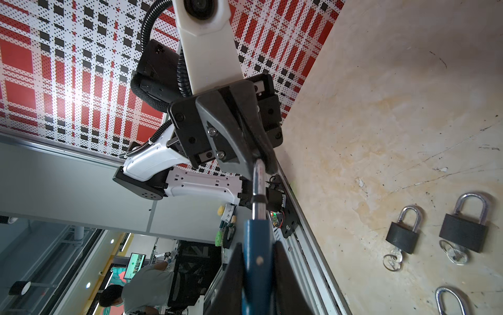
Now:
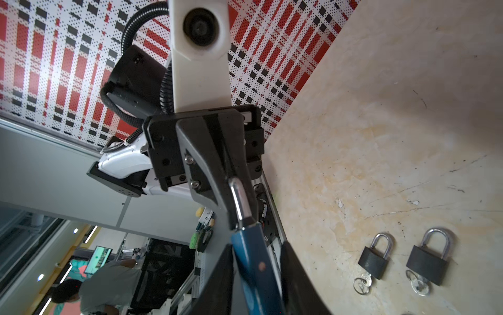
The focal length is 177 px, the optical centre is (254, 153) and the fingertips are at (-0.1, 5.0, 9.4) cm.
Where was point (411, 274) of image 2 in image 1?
[446, 244]
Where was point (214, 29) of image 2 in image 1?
[212, 0]
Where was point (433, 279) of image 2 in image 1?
[471, 246]
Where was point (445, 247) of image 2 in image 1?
[482, 211]
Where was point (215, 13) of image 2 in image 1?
out of view
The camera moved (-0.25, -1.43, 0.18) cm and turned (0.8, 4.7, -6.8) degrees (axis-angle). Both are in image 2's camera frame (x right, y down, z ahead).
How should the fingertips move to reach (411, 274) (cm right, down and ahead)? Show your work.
In image 1: (446, 244)
Lens distortion: small, but non-square pixels can throw off triangulation
Estimated depth ≈ 22.7 cm
Right of the camera ≈ 20.2 cm
Down from the camera ≈ 14.5 cm
From the fingertips = (right, down, depth) − fingertips = (20.2, 14.5, 22.7) − (-0.1, 5.0, 9.4) = (20.3, 9.5, 13.3) cm
Between the fingers? no
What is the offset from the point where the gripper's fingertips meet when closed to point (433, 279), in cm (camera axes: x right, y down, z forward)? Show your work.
In image 1: (471, 246)
Lens distortion: small, but non-square pixels can throw off triangulation
Estimated depth ≈ 20.4 cm
Right of the camera ≈ 20.7 cm
Down from the camera ≈ 13.6 cm
From the fingertips = (right, down, depth) − fingertips = (20.7, 13.6, 20.4) − (-0.1, 5.0, 9.4) = (20.8, 8.6, 11.0) cm
Between the fingers? no
